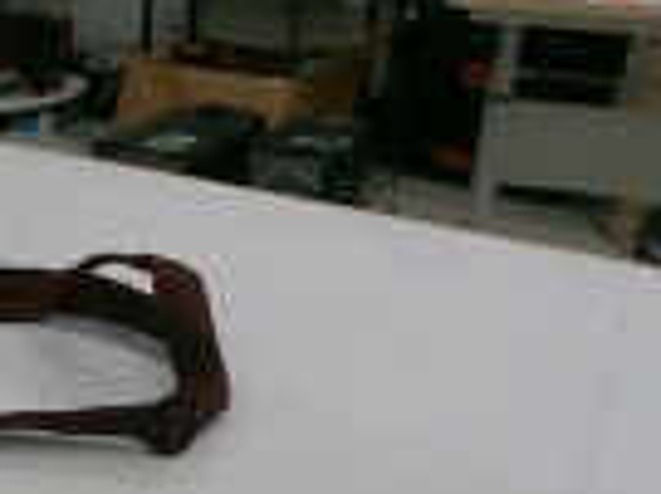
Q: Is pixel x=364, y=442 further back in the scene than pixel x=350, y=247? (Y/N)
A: N
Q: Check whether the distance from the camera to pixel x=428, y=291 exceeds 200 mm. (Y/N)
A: Y
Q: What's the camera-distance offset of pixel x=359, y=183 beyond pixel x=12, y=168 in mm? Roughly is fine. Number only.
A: 1580
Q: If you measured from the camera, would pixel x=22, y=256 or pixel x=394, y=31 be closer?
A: pixel x=22, y=256
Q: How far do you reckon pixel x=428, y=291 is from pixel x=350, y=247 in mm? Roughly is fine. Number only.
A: 44
